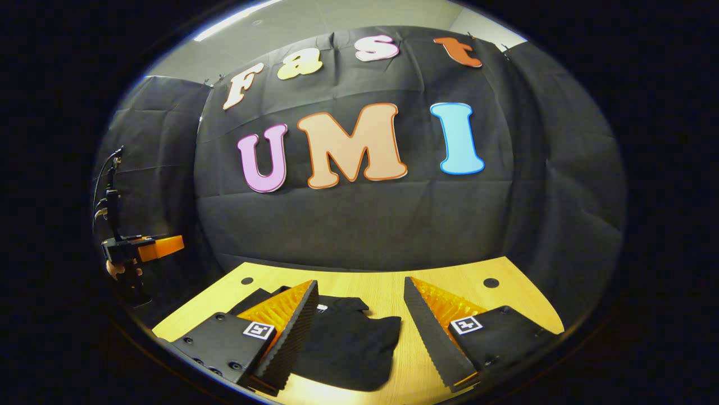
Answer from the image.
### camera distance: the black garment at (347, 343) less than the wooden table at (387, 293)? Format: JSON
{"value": true}

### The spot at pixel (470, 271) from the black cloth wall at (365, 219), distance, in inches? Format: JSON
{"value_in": 16.3}

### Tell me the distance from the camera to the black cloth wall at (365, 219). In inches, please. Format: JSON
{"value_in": 25.3}

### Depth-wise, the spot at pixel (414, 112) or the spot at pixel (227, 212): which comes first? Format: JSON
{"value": "spot at pixel (414, 112)"}

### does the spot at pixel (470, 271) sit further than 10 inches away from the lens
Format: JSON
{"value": true}

